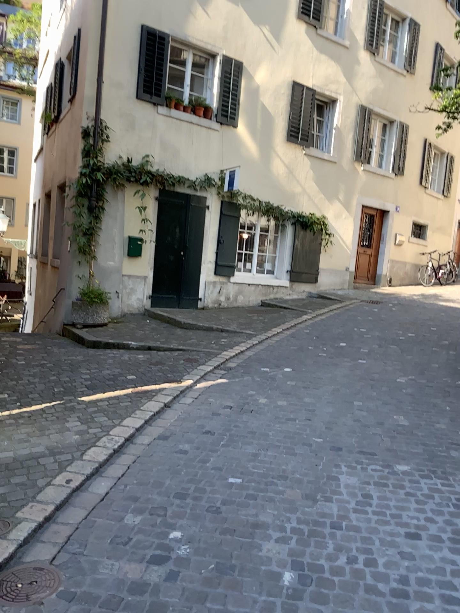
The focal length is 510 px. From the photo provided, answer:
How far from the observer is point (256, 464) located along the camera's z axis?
138 inches

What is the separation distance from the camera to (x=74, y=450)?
3525mm

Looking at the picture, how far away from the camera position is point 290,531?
270cm

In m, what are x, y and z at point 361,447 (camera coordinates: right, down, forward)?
(1.01, 1.10, 3.89)

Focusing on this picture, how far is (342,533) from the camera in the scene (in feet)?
8.86

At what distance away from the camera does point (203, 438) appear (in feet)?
12.9

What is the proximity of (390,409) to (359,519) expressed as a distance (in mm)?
2148

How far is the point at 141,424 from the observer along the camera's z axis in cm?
414

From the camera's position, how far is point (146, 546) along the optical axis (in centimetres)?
252

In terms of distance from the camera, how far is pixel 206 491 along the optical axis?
311 centimetres

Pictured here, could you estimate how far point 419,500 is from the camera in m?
3.11

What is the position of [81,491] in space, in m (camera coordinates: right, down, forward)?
(-0.89, 1.11, 3.01)

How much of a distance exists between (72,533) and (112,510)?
11.3 inches

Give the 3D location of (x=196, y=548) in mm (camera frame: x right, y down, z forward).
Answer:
(-172, 1212, 2514)

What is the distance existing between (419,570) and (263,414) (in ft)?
7.34
